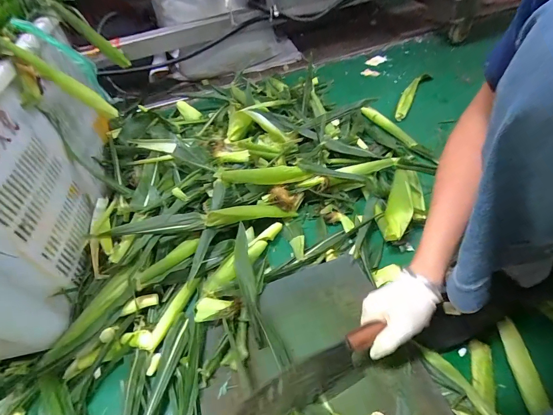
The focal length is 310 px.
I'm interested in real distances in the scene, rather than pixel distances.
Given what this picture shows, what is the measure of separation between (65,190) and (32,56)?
0.737 ft

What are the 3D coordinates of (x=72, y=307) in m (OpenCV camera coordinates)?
(-0.362, 0.177, 0.543)

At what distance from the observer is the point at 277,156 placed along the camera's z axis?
69.0 centimetres

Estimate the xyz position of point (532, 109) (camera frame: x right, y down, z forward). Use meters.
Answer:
(0.151, -0.058, 0.180)

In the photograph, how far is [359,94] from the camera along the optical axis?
0.939 metres

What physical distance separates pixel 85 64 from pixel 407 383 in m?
0.738

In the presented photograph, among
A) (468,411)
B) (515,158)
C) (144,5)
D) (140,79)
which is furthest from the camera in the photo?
(144,5)

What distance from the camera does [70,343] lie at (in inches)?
19.03

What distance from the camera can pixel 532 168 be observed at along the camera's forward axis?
21.4 cm

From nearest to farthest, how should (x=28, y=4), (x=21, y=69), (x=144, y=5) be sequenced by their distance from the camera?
(x=21, y=69) → (x=28, y=4) → (x=144, y=5)

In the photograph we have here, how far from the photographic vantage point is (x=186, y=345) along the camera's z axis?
1.621 ft

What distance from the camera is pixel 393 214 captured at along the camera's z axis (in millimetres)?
559

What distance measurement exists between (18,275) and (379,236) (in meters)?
0.596

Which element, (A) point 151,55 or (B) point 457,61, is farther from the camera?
(B) point 457,61

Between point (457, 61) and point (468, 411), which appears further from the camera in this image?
point (457, 61)

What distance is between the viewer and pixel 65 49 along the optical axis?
534 millimetres

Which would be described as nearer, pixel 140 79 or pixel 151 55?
pixel 151 55

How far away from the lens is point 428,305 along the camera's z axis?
369 mm

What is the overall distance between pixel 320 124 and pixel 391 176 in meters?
0.207

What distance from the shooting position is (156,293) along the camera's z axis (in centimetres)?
56.3

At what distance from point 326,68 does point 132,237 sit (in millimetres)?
817

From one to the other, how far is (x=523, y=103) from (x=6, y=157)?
1.981 ft

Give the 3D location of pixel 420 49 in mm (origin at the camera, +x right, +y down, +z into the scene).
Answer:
(511, -560, 1082)
